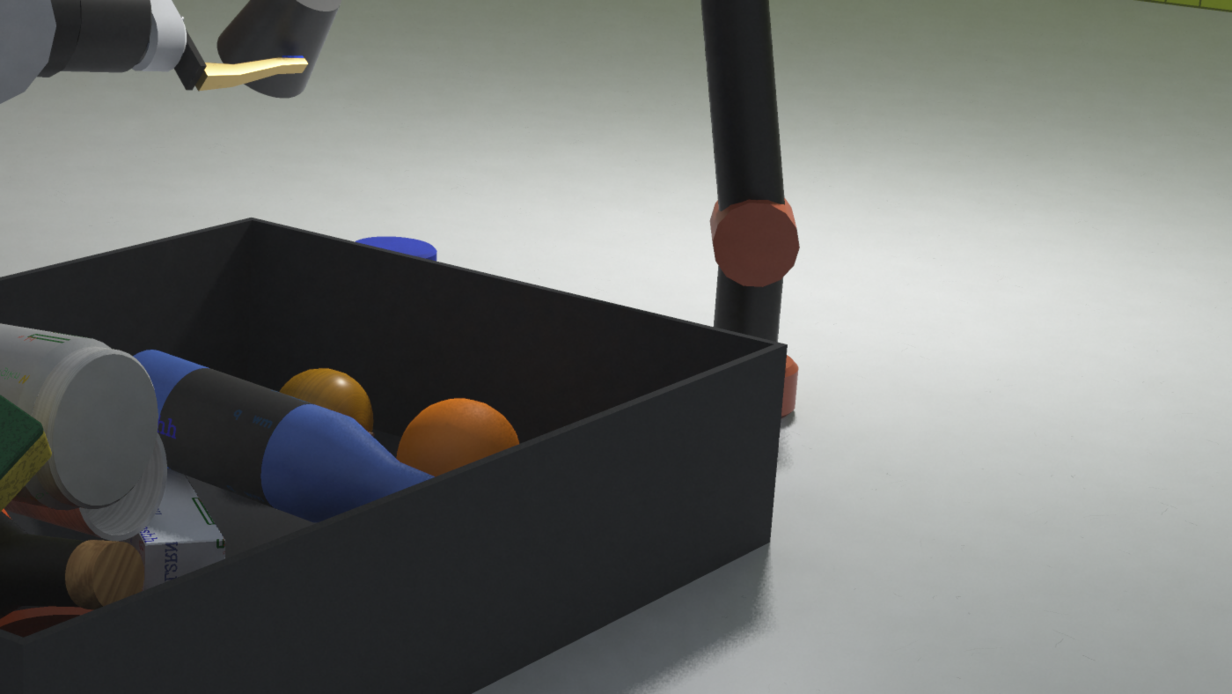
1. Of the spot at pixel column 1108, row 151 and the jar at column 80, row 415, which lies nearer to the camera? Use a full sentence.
Between the spot at pixel column 1108, row 151 and the jar at column 80, row 415, the lens is nearest to the jar at column 80, row 415.
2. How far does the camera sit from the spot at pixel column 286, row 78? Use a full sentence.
The distance between the lens and the spot at pixel column 286, row 78 is 1.92 metres.
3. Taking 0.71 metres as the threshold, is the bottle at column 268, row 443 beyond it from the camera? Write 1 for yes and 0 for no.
1
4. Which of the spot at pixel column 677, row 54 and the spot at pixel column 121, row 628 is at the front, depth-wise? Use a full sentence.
For the spot at pixel column 677, row 54 versus the spot at pixel column 121, row 628, closer to the camera is the spot at pixel column 121, row 628.
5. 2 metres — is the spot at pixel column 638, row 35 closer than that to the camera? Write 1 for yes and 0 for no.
0
